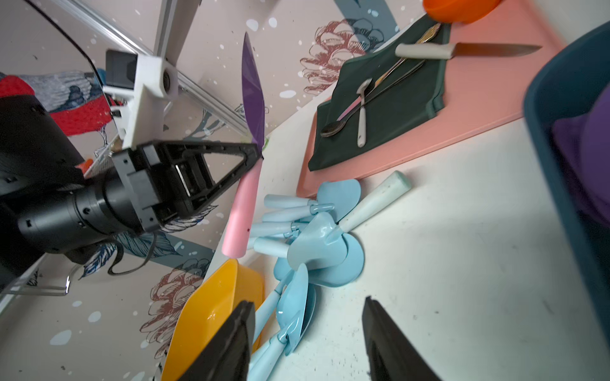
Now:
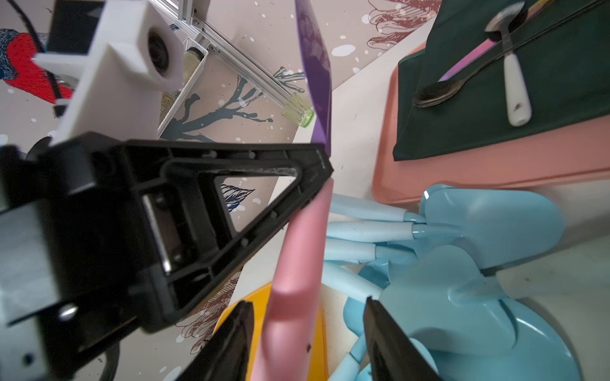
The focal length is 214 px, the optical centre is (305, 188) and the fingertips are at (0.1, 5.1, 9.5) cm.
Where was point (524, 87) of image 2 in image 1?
[365, 126]
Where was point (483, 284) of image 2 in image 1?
[335, 229]
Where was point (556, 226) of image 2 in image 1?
[358, 193]
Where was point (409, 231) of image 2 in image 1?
[308, 210]
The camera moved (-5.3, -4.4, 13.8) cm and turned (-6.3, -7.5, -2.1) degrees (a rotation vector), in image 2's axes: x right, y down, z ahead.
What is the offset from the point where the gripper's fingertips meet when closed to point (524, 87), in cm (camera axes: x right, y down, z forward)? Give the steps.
Match in image 1: (365, 126)
Lens distortion: small
With the camera's turn undone = (365, 126) rotated by (6.3, 7.5, 2.1) degrees = (403, 99)
Parallax in x = 403 - 524 = -121 px
Pixels from centre = 403 - 305 = 98 px
Depth = (focal length * move right - pixels from centre * move ahead) / parallax = (214 * (-5.3) - 98 * 13.8) / (-121) = (-1134.2 - 1352.4) / (-121) = -2486.6 / (-121) = 20.6 cm
Right of the camera ≈ 21.1 cm
Down from the camera ≈ -9.0 cm
Offset = (right, down, depth) - fingertips = (21.1, -9.0, 20.6) - (0.1, 5.1, 9.5) = (21.0, -14.1, 11.1) cm
Between the fingers? no
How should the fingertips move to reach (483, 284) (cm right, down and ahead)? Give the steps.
Match in image 1: (335, 229)
Lens distortion: small
With the camera's turn undone = (335, 229) rotated by (6.3, 7.5, 2.1) degrees = (362, 207)
Parallax in x = 362 - 483 = -121 px
Pixels from centre = 362 - 305 = 57 px
Depth = (focal length * move right - pixels from centre * move ahead) / parallax = (214 * (-5.3) - 57 * 13.8) / (-121) = (-1134.2 - 786.6) / (-121) = -1920.8 / (-121) = 15.9 cm
Right of the camera ≈ 13.2 cm
Down from the camera ≈ 6.7 cm
Offset = (right, down, depth) - fingertips = (13.2, 6.7, 15.9) - (0.1, 5.1, 9.5) = (13.1, 1.6, 6.4) cm
Between the fingers? no
